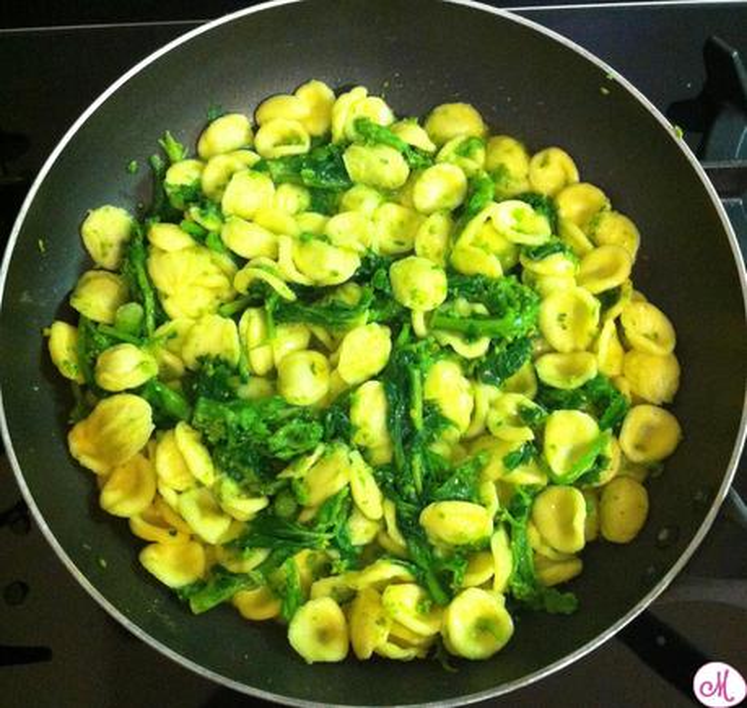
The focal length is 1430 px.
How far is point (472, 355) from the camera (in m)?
0.57
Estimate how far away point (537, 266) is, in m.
0.58
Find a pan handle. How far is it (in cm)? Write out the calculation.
Pixel: (664, 651)
Opposite edges: (632, 622), (692, 676)
Span in the image = sqrt((692 - 632)**2 + (676 - 622)**2) = 81 px
Actual span ~ 3.1 cm
Depth = focal length * actual span / span in the image = 1430 * 3.1 / 81 = 54.7 cm
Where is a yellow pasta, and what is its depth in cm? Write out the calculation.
Pixel: (106, 235)
Opposite edges: (103, 267), (109, 205)
Span in the image = sqrt((109 - 103)**2 + (267 - 205)**2) = 62 px
Actual span ~ 2.6 cm
Depth = focal length * actual span / span in the image = 1430 * 2.6 / 62 = 60.0 cm
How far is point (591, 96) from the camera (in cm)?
59.8
